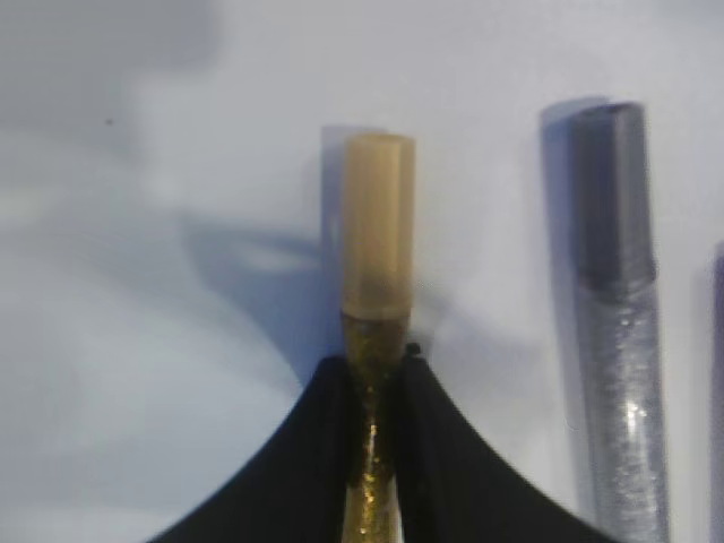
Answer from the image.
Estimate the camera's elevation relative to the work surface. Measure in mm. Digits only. 103
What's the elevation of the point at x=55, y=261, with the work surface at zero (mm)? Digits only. 0
